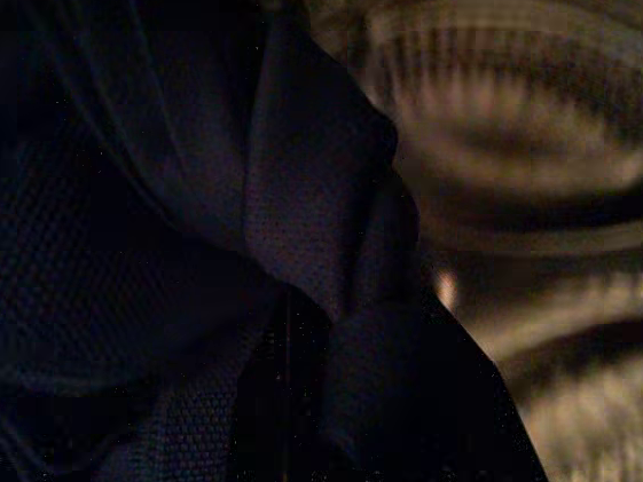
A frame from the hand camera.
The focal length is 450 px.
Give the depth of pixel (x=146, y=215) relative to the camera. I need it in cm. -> 9.1 centimetres
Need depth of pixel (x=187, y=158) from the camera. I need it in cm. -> 8.8 centimetres
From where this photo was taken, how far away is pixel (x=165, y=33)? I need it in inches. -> 3.4 inches
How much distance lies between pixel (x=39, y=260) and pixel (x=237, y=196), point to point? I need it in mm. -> 38 millimetres
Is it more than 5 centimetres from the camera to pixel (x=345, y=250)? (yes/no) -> yes
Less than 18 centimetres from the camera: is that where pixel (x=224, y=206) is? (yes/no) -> yes
